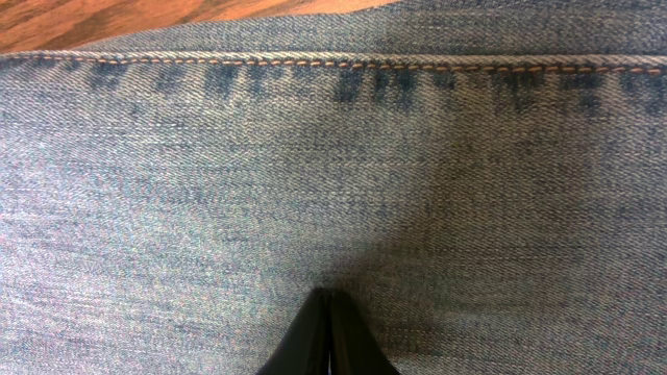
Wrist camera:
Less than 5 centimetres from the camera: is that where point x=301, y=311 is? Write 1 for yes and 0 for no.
0
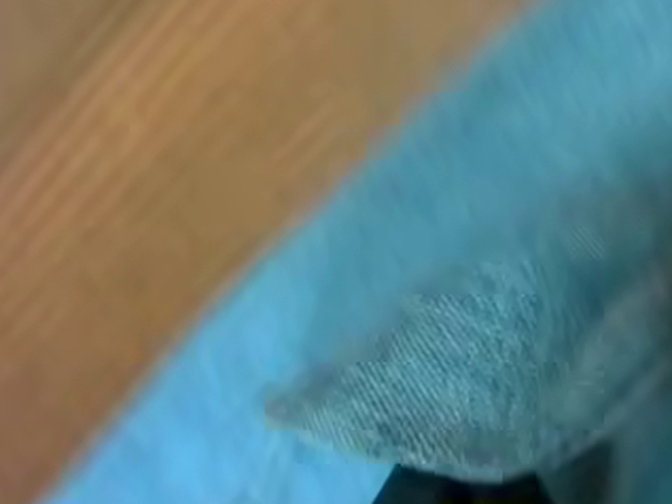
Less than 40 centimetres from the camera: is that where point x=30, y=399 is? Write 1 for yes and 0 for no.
1
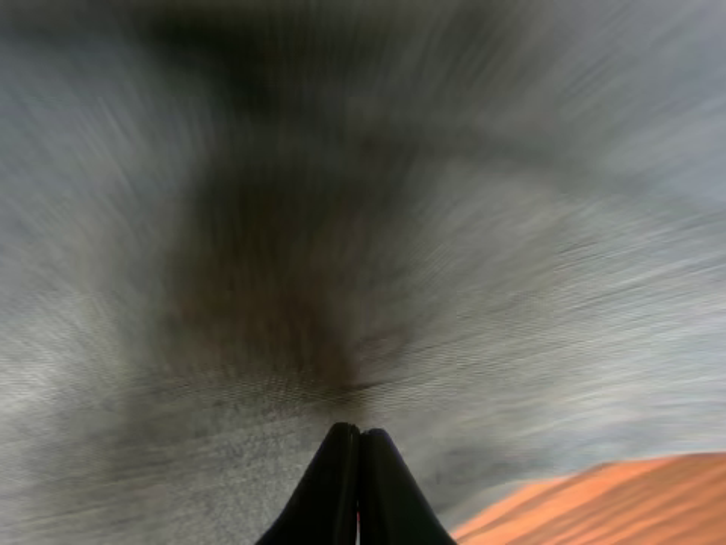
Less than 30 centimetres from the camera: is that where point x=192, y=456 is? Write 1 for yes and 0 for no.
1
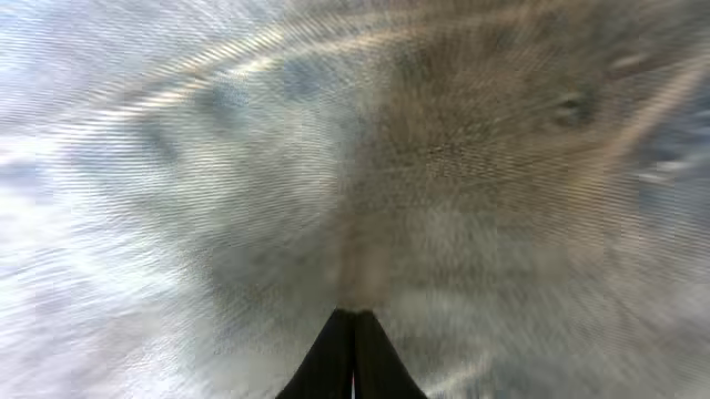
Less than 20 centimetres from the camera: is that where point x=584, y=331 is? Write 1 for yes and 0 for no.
1
